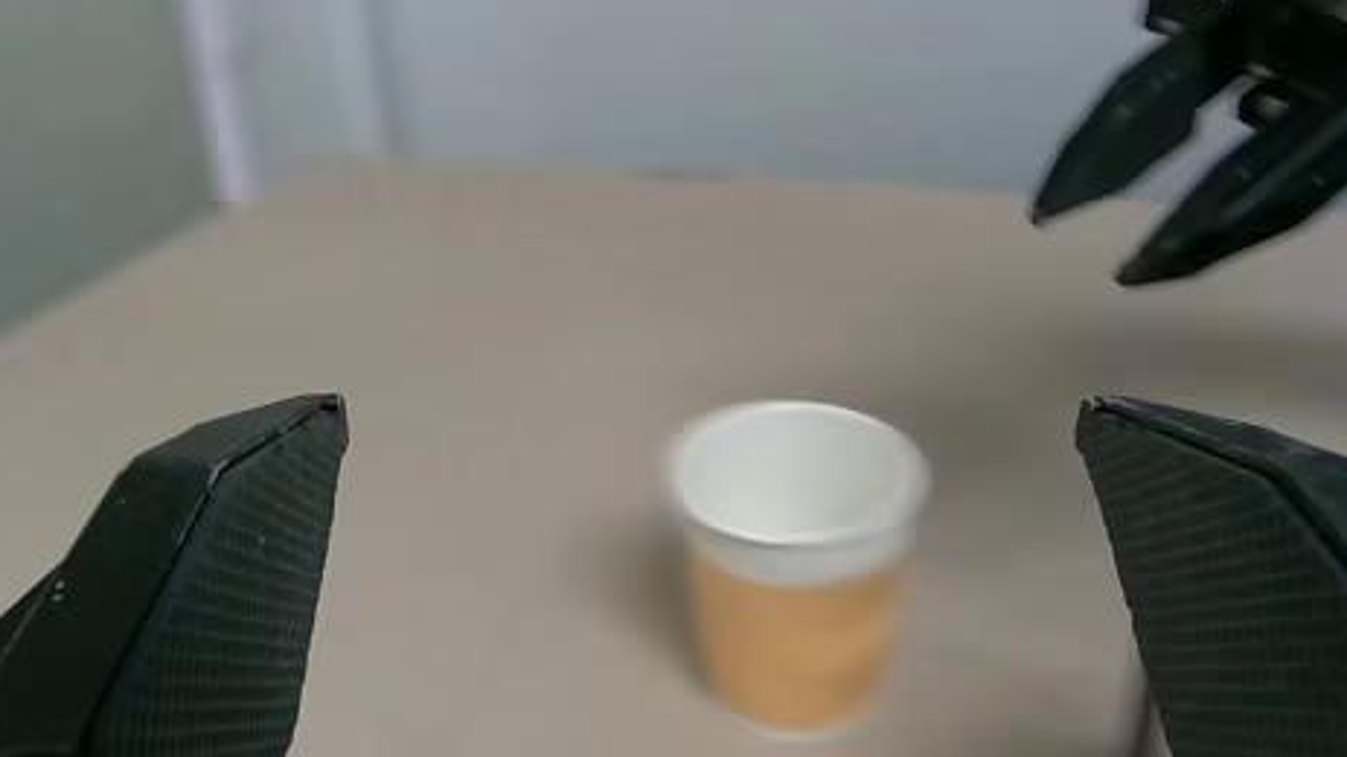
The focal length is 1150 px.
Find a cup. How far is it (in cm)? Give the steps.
Position in the image: (801, 499)
Opposite edges: (741, 714), (814, 405)
Span in the image = √((814 − 741)² + (714 − 405)²) = 318 px
Real span ≈ 9.7 cm
Depth = focal length × real span / span in the image = 1150 × 9.7 / 318 = 35.1 cm
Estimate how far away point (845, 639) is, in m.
0.331
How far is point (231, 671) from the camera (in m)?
0.074
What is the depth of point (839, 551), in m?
0.311
